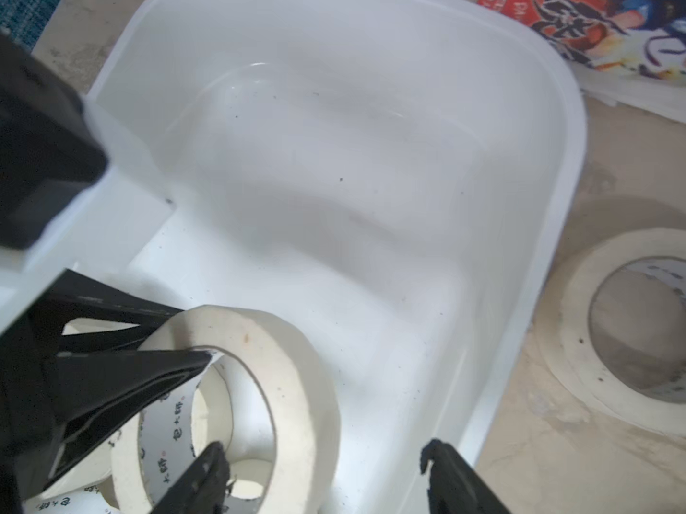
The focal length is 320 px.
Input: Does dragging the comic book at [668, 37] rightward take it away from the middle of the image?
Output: Yes.
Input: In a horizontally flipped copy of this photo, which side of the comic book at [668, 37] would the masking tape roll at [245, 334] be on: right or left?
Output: Right.
